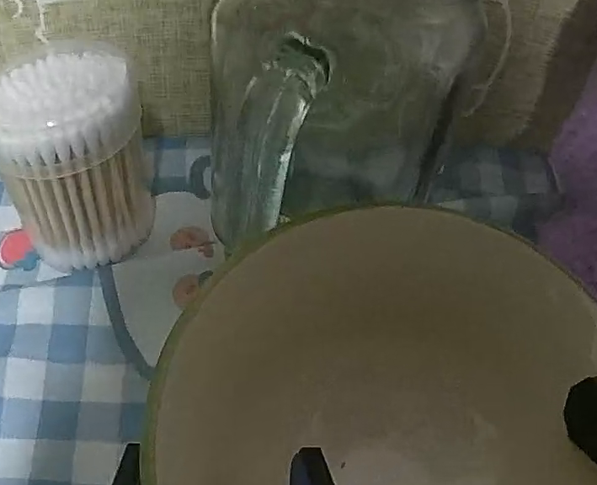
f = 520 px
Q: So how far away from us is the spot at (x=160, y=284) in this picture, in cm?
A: The depth is 19.0 centimetres.
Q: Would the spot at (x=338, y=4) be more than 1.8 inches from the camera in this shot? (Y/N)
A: Y
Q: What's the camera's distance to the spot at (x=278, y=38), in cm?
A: Maybe 11.9 centimetres.
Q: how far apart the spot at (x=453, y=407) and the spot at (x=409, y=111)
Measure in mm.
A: About 80 millimetres apart.
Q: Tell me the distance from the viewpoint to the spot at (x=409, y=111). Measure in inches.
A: Somewhere near 5.2 inches.
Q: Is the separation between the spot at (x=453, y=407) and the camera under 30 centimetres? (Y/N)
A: Y
